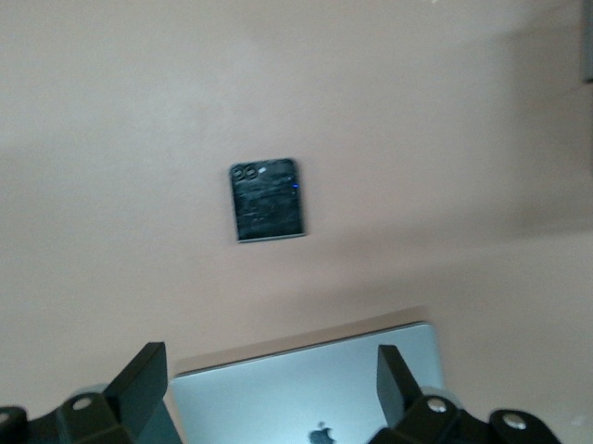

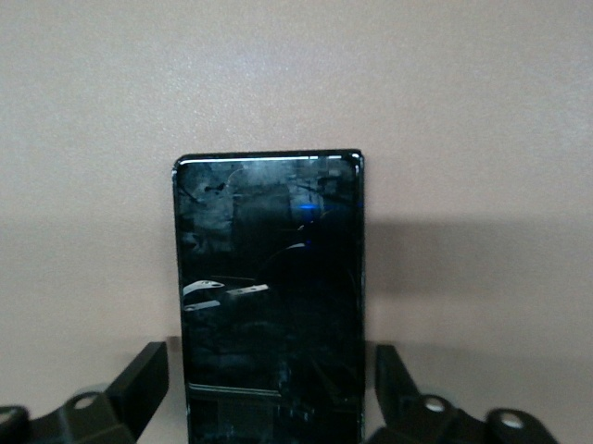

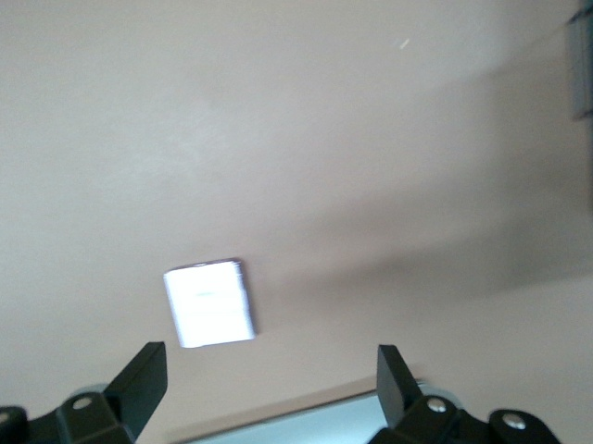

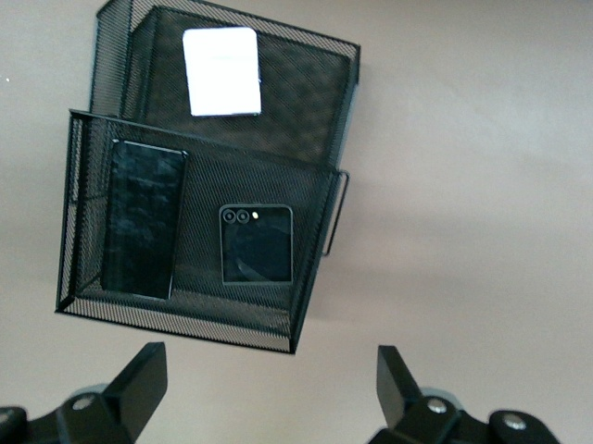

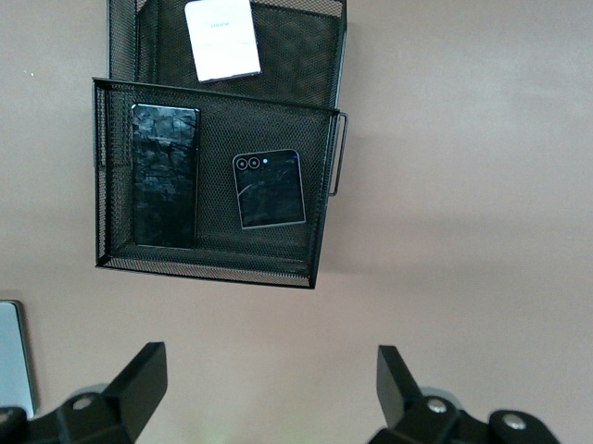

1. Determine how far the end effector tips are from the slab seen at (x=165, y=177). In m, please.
0.292 m.
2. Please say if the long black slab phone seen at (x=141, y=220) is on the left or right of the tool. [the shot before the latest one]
Left.
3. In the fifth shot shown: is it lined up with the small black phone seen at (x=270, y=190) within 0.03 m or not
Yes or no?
No.
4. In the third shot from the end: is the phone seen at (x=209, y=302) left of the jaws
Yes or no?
Yes.
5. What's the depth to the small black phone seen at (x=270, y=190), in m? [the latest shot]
0.387 m.
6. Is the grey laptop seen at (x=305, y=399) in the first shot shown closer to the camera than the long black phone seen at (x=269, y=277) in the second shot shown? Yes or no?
No.
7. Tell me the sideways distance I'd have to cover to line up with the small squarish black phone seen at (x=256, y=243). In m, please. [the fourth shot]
Left by 0.029 m.
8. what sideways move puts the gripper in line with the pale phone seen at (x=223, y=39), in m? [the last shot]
Left by 0.078 m.
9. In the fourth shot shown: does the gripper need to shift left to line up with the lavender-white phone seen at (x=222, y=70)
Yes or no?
Yes.
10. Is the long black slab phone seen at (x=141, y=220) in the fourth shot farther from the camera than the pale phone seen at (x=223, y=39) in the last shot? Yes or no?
No.
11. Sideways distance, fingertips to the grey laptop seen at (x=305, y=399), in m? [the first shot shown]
Right by 0.020 m.
